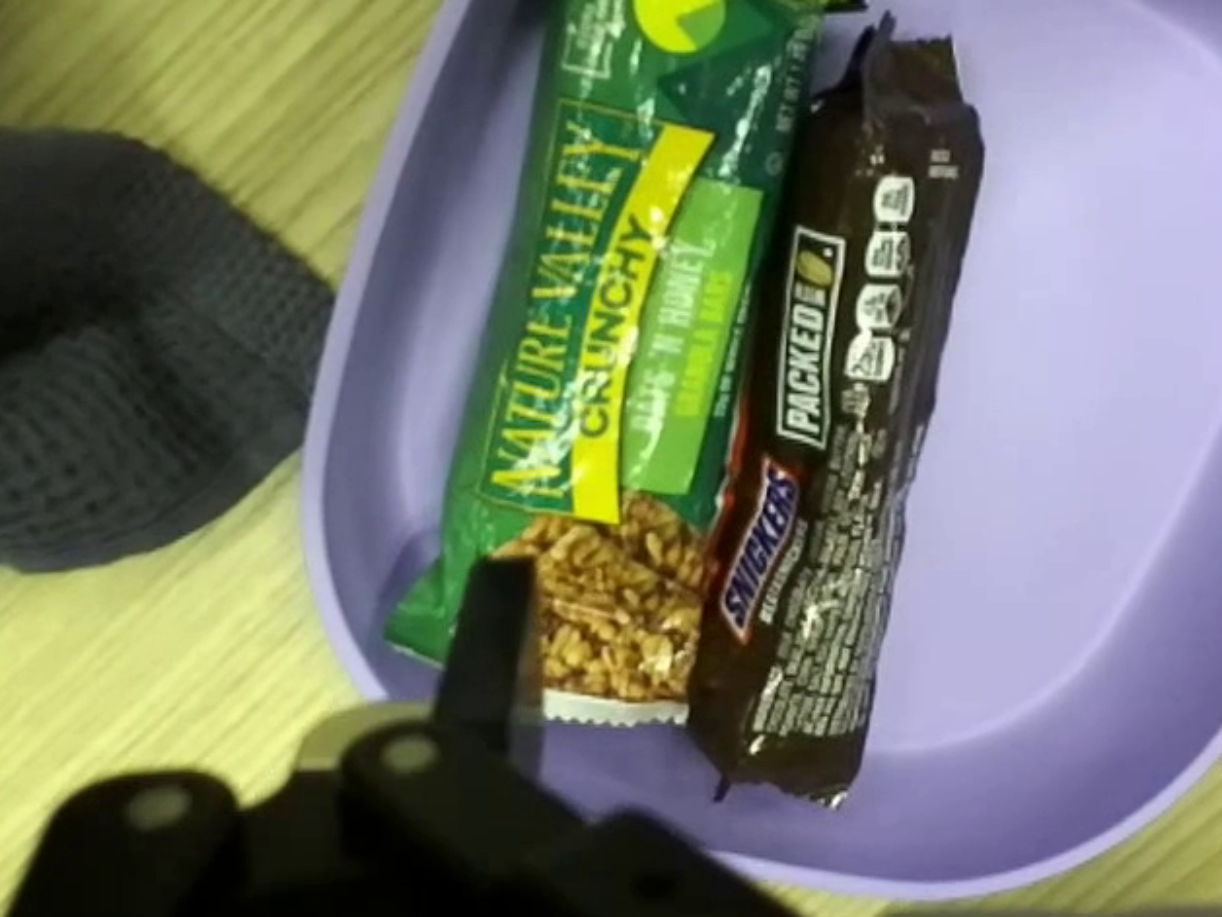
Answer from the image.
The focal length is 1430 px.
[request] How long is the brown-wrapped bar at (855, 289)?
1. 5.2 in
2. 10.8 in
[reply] 1
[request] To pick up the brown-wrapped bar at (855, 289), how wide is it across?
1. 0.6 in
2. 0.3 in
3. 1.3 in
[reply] 3
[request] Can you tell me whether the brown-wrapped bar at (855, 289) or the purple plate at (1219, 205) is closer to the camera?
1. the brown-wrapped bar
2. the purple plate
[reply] 1
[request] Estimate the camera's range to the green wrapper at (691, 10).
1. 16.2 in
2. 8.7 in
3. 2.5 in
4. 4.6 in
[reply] 2
